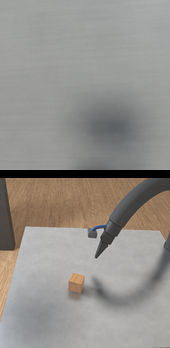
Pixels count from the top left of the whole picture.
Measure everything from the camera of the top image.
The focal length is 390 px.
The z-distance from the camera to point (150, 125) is 6.8 inches.
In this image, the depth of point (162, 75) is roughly 6.8 inches.
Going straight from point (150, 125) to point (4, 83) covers 2.6 inches.
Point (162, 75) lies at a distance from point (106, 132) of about 1.3 inches.
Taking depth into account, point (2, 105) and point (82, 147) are 1.6 inches apart.
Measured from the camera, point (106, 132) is 6.8 inches away.
